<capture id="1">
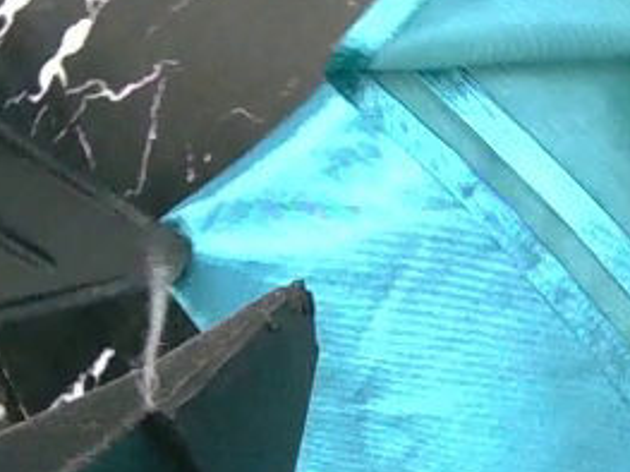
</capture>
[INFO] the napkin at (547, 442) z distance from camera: 25cm
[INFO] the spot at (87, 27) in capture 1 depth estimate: 37cm
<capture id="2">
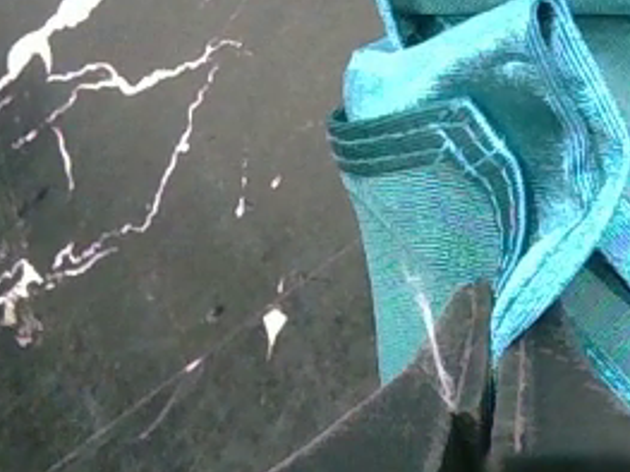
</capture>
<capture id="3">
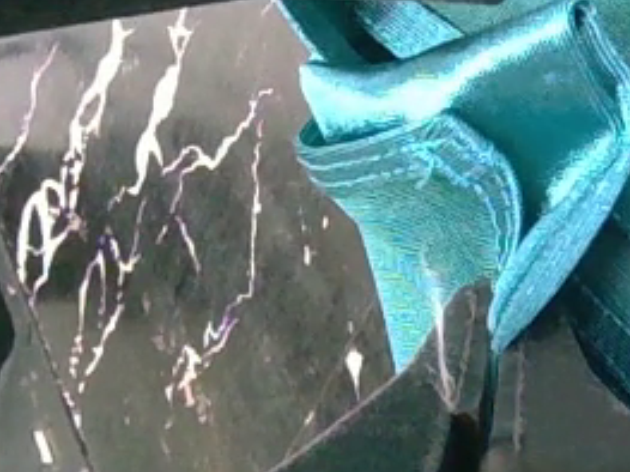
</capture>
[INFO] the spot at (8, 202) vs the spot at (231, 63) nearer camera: the spot at (231, 63)
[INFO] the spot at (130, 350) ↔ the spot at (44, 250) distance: 6cm
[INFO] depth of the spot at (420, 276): 16cm
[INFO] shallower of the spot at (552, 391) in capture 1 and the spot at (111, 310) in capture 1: the spot at (552, 391) in capture 1
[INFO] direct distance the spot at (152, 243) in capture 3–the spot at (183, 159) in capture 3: 2cm
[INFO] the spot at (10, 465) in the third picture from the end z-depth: 9cm
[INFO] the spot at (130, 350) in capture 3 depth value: 27cm
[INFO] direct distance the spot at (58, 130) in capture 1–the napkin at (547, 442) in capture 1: 20cm
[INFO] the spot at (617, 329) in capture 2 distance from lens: 16cm
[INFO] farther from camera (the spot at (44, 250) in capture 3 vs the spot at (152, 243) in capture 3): the spot at (44, 250) in capture 3
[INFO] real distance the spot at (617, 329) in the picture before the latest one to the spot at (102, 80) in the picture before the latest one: 13cm
